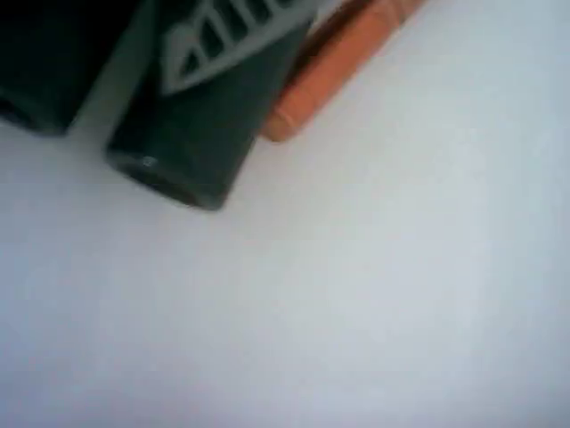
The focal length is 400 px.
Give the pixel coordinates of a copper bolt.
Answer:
[338, 62]

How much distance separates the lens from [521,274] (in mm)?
119

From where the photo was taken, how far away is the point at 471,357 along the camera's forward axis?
12.4 cm

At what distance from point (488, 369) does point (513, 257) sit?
1.38 inches

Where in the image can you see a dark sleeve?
[191,144]

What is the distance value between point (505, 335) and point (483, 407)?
2.3 cm

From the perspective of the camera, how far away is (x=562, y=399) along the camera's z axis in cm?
11.6

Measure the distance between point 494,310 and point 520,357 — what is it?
0.01 m

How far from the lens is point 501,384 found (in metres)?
0.12

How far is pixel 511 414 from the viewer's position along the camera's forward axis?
12.1 cm

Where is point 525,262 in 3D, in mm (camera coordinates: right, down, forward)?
(71, 16, 118)

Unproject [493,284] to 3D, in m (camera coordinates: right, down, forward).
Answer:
(0.064, 0.023, 0.122)

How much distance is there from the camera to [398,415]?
0.13 meters

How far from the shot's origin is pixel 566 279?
0.12 m

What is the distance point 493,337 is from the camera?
12.2 centimetres
